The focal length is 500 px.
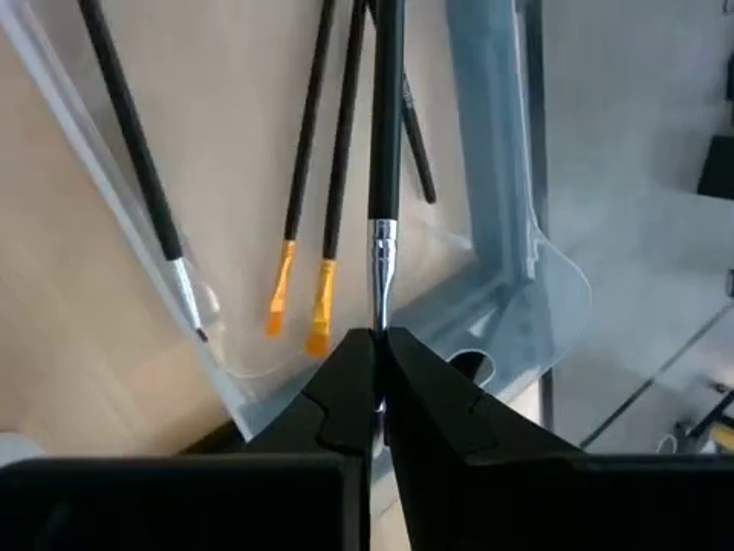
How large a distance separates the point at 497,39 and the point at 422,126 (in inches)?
1.84

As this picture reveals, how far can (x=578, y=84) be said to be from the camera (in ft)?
5.562

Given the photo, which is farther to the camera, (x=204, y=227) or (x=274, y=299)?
(x=274, y=299)

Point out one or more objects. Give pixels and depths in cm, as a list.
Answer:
- metal ferrule (381, 267): 10.4 cm

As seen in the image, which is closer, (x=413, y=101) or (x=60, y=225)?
(x=60, y=225)

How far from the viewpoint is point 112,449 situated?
18.9 cm

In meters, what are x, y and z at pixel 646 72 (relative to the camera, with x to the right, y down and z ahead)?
(1.047, -0.761, 1.905)

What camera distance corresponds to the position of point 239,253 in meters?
0.190

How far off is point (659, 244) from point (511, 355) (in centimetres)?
256.5

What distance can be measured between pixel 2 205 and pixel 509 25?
0.650 ft

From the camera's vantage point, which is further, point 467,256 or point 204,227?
point 467,256

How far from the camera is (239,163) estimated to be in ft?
0.583

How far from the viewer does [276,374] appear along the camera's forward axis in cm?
21.9

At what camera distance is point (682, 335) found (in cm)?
295.2

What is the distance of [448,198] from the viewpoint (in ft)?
0.816

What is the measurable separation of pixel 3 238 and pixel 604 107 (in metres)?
2.022

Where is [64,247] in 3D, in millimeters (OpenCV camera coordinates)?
(-99, -9, 157)

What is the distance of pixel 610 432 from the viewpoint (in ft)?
9.105
